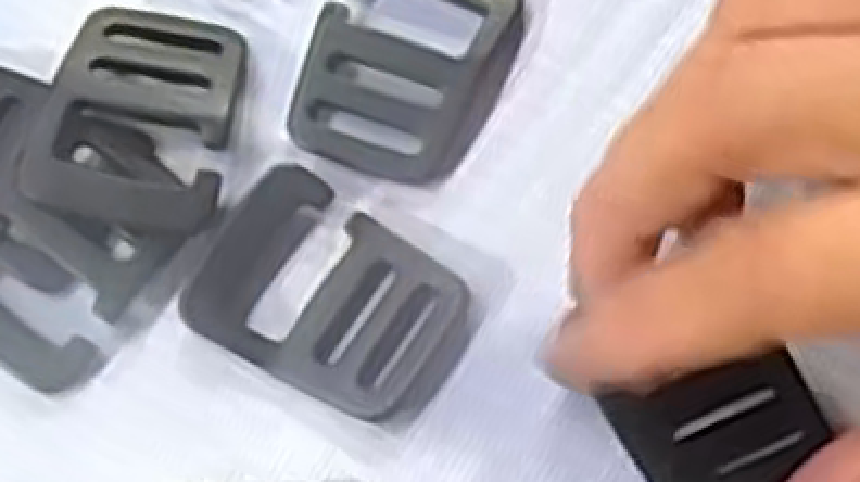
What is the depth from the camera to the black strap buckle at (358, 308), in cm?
24.7
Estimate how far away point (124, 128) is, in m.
0.249
